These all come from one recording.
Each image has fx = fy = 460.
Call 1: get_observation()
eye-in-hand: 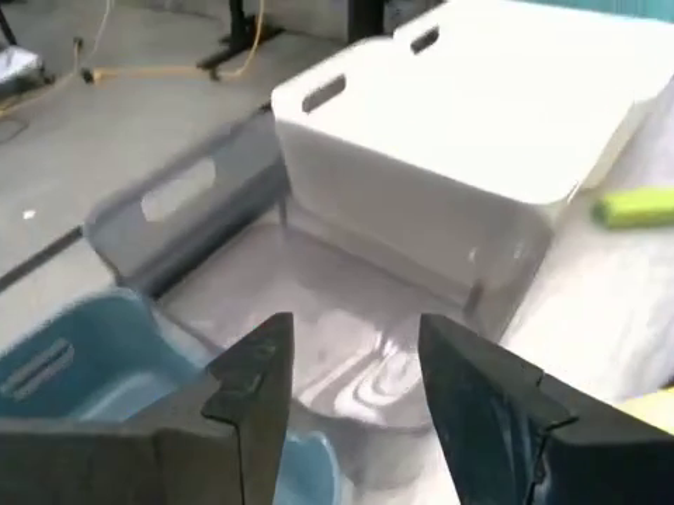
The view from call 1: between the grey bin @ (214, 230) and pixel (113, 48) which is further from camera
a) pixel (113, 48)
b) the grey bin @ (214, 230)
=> a
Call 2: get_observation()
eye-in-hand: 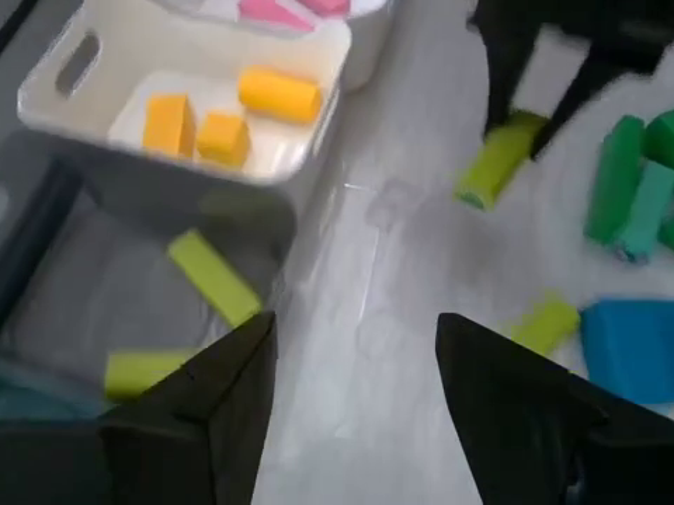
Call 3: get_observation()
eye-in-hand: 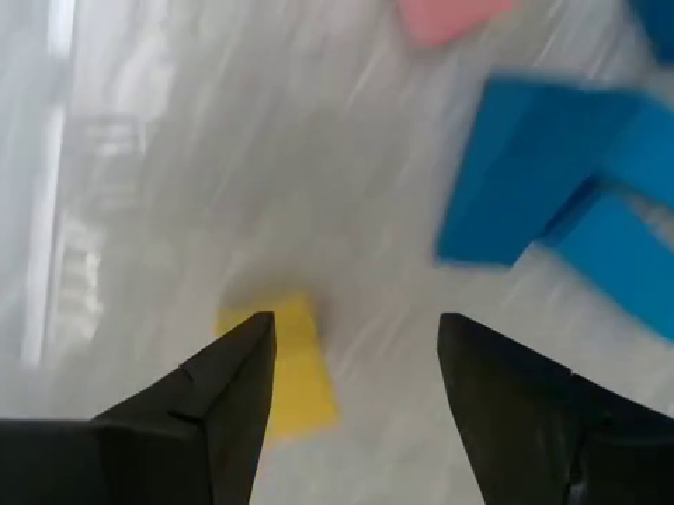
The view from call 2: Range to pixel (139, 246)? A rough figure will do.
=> 1 foot
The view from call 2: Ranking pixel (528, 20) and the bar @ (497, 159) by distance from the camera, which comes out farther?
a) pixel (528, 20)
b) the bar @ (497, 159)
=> b
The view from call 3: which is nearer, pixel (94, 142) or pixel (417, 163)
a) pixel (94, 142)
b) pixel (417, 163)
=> a
